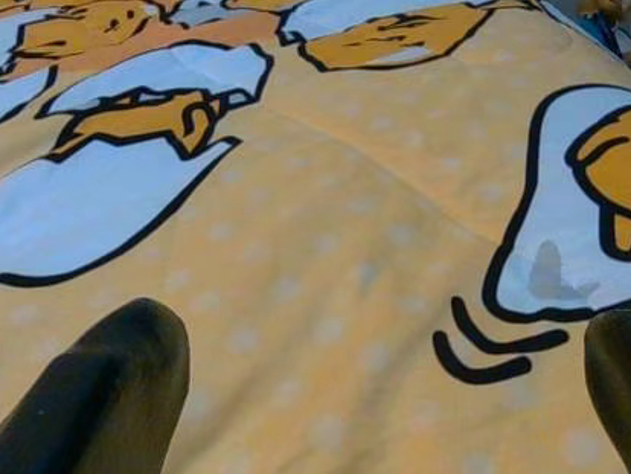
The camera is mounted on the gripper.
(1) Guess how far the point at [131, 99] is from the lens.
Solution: 37 cm
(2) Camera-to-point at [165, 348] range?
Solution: 9 cm
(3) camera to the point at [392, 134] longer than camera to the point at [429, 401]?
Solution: yes
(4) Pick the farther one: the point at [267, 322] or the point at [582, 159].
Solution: the point at [582, 159]
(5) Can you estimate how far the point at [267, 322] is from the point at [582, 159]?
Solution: 15 cm
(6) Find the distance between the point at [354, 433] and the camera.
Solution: 17 cm
